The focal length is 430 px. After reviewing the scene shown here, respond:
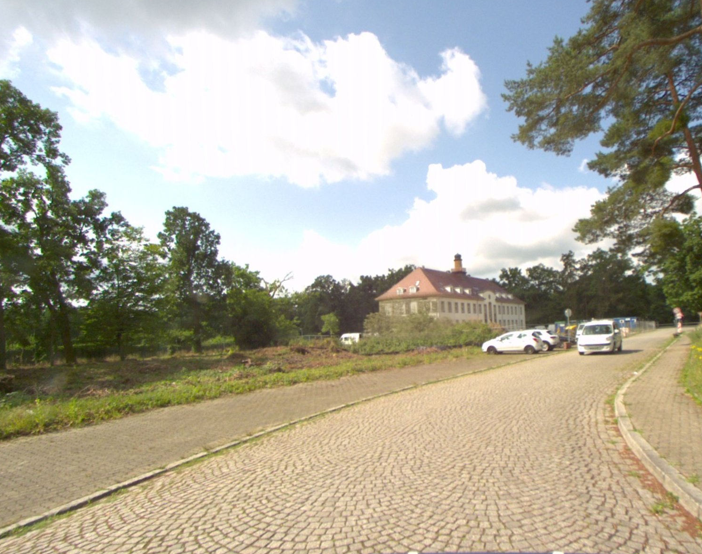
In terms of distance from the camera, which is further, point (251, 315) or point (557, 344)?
point (251, 315)

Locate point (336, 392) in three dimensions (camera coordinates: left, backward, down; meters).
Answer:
(0.39, -13.64, 3.73)

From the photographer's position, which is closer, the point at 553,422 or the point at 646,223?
the point at 553,422

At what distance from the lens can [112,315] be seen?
48.7m

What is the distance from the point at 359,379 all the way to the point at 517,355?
46.3 ft

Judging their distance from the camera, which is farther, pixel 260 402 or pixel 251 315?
pixel 251 315

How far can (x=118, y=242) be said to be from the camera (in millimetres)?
50623

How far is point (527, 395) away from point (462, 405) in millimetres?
2031

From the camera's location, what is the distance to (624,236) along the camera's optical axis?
83.3ft

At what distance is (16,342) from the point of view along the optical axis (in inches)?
1669

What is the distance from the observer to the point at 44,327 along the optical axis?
43.8 metres

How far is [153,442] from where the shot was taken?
27.4ft

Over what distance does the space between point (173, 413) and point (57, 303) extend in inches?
1520

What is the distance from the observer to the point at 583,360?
1852 cm

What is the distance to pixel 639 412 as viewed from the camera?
22.5ft

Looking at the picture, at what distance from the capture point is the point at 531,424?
22.9 ft

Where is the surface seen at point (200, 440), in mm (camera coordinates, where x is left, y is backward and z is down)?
(2772, -8234, 3105)

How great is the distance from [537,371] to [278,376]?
34.3ft

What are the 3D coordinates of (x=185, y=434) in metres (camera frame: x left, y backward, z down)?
(3.25, -8.87, 3.20)

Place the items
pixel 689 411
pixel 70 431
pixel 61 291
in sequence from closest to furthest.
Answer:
1. pixel 689 411
2. pixel 70 431
3. pixel 61 291

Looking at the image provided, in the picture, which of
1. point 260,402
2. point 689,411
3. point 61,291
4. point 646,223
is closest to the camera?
point 689,411

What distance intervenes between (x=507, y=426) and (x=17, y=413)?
11.6 m

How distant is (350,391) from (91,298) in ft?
141
